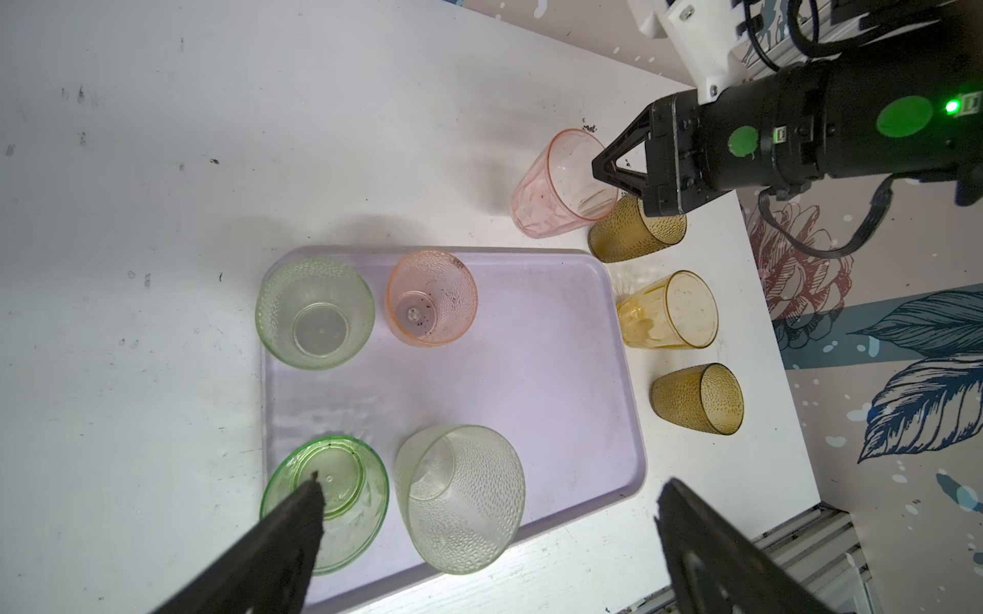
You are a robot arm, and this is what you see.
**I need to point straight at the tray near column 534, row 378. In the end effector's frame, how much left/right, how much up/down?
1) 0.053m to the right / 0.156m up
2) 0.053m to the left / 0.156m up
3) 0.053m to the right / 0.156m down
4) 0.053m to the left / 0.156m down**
3) 0.053m to the right / 0.156m down

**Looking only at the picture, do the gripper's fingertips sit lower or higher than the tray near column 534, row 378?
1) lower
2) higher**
1) lower

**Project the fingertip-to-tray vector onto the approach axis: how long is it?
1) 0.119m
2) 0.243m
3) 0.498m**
2) 0.243m

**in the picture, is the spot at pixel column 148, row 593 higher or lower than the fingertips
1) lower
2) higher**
1) lower

